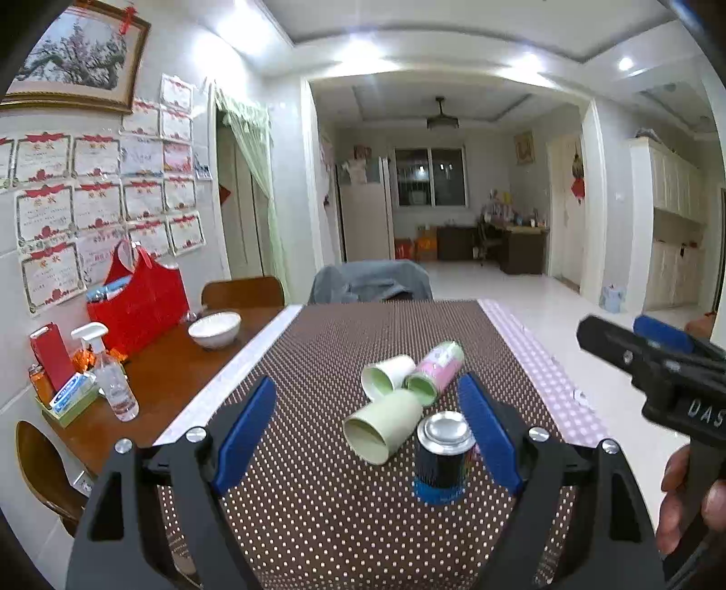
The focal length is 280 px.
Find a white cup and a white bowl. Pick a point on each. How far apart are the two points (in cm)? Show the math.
White cup: pixel (381, 377), depth: about 48.6 cm
White bowl: pixel (213, 339), depth: about 67.6 cm
Gap in the image plane: about 44.6 cm
Depth gap = 67.6 - 48.6 = 19.0 cm
Total distance = sqrt(gap in the image plane^2 + depth gap^2) = sqrt(44.6^2 + 19.0^2) = 48.5 cm
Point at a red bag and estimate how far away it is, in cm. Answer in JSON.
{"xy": [152, 304], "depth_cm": 78.1}
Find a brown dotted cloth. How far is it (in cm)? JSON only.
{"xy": [316, 517], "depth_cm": 25.7}
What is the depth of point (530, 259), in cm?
361.6
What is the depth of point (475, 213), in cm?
483.3
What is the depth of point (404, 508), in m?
0.267
